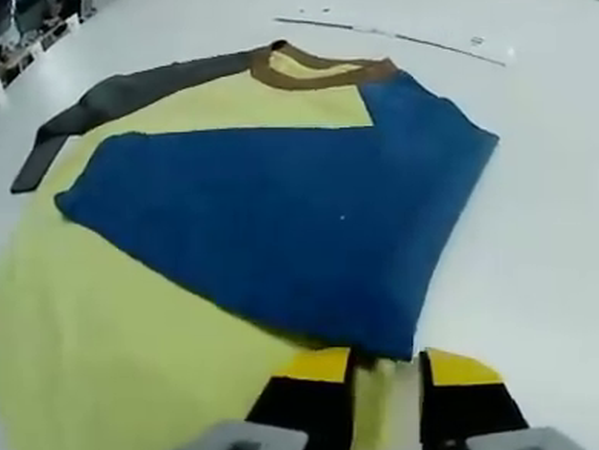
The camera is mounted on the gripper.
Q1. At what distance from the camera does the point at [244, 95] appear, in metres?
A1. about 0.248 m

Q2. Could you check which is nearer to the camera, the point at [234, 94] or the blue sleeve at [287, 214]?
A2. the blue sleeve at [287, 214]

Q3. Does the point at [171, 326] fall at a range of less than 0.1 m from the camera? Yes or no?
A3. no

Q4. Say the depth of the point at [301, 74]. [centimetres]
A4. about 24.9 cm

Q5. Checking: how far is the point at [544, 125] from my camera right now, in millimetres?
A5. about 174 mm

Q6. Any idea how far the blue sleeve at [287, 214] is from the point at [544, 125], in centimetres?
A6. about 19.0 cm

